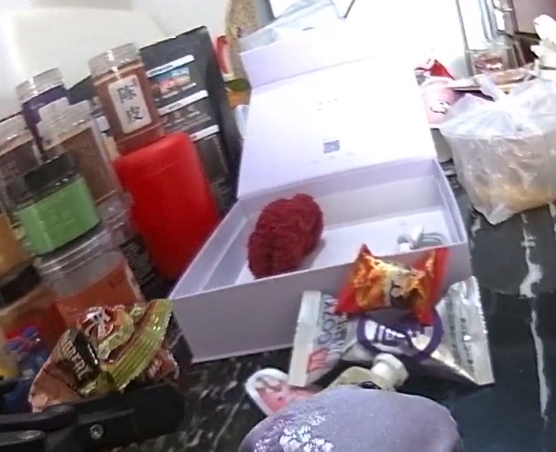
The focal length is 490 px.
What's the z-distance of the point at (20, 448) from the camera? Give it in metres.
~0.104 metres
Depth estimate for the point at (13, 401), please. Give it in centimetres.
~19.2 centimetres
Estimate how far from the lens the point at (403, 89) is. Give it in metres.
~0.575 metres
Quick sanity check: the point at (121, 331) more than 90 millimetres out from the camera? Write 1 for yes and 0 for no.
1
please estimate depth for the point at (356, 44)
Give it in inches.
~25.1 inches
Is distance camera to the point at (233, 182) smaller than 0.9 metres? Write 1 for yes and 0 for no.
1
